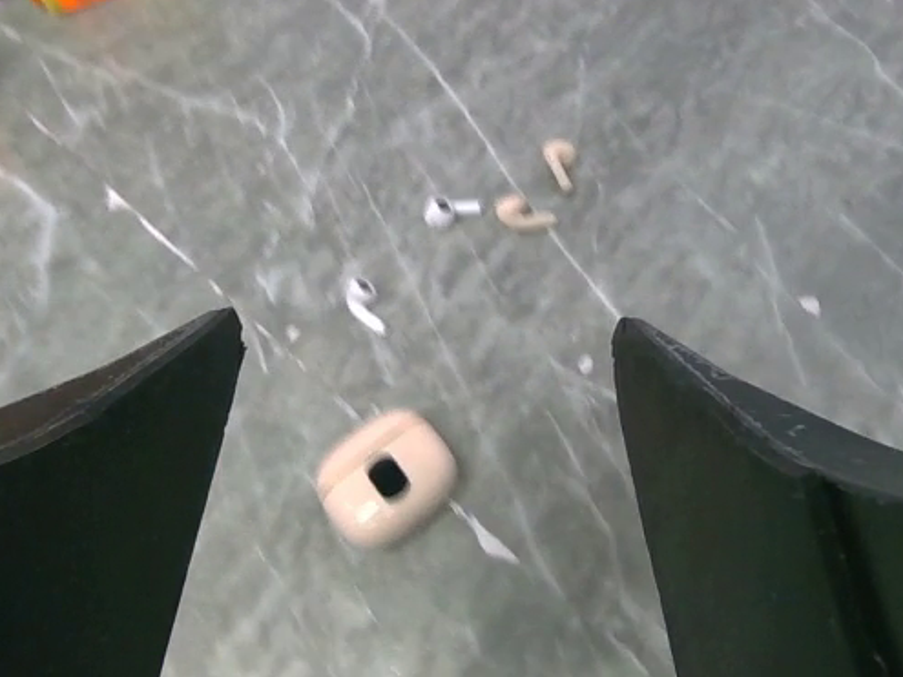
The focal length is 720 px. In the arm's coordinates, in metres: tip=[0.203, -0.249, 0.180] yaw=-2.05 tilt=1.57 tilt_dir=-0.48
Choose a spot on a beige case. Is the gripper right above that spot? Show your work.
Beige case: pixel (396, 442)
Going straight down, the gripper lands at: (488, 565)
Error right in the picture ≈ -0.034 m
Error up in the picture ≈ 0.041 m
Picture right, in the arm's axes = (cos(yaw), sin(yaw)) = (cos(-2.05), sin(-2.05)) = (-0.461, -0.887)
Picture up, in the arm's axes = (-sin(yaw), cos(yaw)) = (0.887, -0.461)
Move = error right × picture right + error up × picture up = -0.034 × (-0.461, -0.887) + 0.041 × (0.887, -0.461) = (0.052, 0.011) m
Target = tip + move = (0.203, -0.249) + (0.052, 0.011) = (0.255, -0.238) m
Distance to move = √(0.052² + 0.011²) = 0.053 m
Lined up (within 0.02 m)? 0.053 ≥ 0.02, so no
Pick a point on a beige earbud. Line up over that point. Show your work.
Beige earbud: pixel (515, 214)
Going straight down, the gripper lands at: (488, 565)
Error right in the picture ≈ 0.018 m
Error up in the picture ≈ 0.168 m
Picture right, in the arm's axes = (cos(yaw), sin(yaw)) = (cos(-2.05), sin(-2.05)) = (-0.461, -0.887)
Picture up, in the arm's axes = (-sin(yaw), cos(yaw)) = (0.887, -0.461)
Move = error right × picture right + error up × picture up = 0.018 × (-0.461, -0.887) + 0.168 × (0.887, -0.461) = (0.141, -0.093) m
Target = tip + move = (0.203, -0.249) + (0.141, -0.093) = (0.344, -0.342) m
Distance to move = √(0.141² + (-0.093)²) = 0.169 m
Lined up already (within 0.02 m)? 0.169 ≥ 0.02, so no
